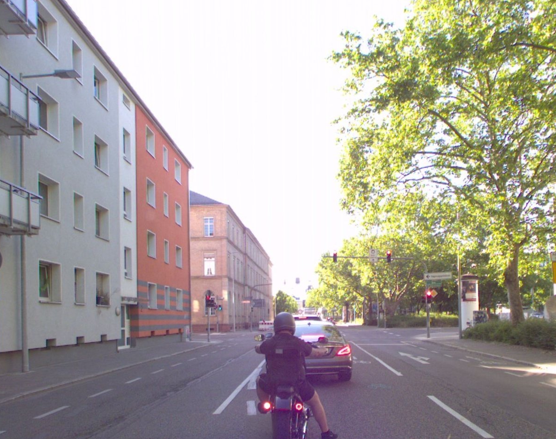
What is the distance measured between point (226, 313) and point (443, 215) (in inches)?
1105

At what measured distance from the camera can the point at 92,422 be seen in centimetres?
677

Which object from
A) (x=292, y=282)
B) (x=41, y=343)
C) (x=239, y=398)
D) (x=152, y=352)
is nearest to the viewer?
(x=239, y=398)

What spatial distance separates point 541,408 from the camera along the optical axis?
6.71 meters

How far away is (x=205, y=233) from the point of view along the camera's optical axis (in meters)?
50.3

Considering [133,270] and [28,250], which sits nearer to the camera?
[28,250]

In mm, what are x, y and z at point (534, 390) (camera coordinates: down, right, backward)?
(3397, 5251, -8449)

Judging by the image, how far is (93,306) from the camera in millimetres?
17819

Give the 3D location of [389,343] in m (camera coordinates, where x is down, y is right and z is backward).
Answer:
(6.71, 6.18, -23.72)

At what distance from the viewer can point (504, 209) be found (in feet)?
59.5

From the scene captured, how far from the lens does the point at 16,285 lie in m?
13.4

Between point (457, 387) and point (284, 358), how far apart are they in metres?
5.79

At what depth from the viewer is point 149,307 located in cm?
2438

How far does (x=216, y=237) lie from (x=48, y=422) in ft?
141

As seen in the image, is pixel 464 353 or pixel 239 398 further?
pixel 464 353

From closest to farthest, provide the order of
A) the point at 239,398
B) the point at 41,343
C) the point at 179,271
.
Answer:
the point at 239,398
the point at 41,343
the point at 179,271

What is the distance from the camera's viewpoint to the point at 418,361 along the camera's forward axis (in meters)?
14.1

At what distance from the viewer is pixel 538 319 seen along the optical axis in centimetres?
1711

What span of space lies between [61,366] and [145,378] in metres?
4.57

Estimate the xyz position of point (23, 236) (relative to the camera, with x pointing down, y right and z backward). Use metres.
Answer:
(0.59, -7.35, -13.75)

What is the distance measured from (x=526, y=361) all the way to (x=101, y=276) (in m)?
16.6

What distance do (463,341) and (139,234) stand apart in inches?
695

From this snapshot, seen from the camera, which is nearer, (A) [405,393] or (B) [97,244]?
(A) [405,393]
